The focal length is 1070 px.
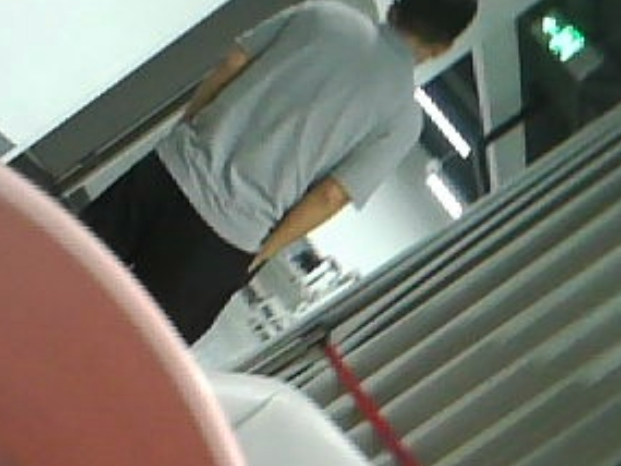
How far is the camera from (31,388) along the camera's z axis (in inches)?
6.00

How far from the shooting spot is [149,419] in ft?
0.455

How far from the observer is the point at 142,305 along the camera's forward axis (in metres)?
0.116

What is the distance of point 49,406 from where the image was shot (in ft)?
0.500

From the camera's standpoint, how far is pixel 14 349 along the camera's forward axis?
0.490 ft

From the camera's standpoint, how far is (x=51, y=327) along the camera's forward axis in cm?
14.2
